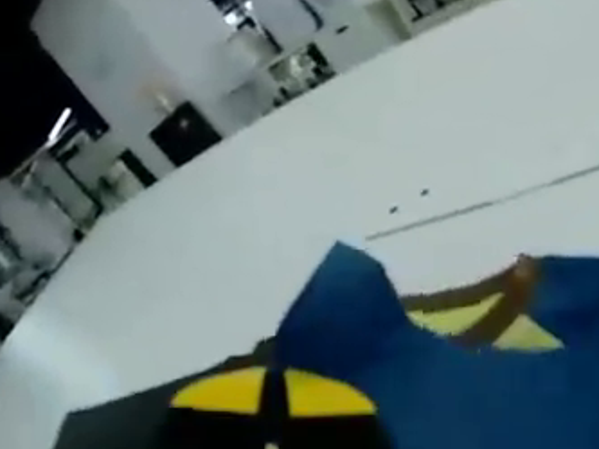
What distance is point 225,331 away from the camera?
384mm

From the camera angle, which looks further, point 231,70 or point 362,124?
point 231,70

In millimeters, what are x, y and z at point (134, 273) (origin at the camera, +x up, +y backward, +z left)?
(-105, -709, 331)

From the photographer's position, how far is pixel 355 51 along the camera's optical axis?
2.01m

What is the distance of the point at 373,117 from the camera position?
0.57m

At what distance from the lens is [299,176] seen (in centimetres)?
57.1

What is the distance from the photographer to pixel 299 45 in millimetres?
2140

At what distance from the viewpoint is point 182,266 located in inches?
23.19

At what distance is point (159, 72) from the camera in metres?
2.47

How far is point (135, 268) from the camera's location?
28.88 inches

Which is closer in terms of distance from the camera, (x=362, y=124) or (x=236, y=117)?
(x=362, y=124)

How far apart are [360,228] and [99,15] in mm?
2957

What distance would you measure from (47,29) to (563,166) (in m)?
3.71

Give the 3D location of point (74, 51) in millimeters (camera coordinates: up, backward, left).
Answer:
(1467, -2573, 1912)

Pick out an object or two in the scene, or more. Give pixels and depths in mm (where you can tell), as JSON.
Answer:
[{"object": "brown collar", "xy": [502, 304], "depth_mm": 211}, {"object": "blue sleeve", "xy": [572, 397]}]

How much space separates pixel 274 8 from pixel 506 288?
2.29m

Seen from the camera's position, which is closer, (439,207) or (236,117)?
(439,207)

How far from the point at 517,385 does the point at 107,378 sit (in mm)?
498
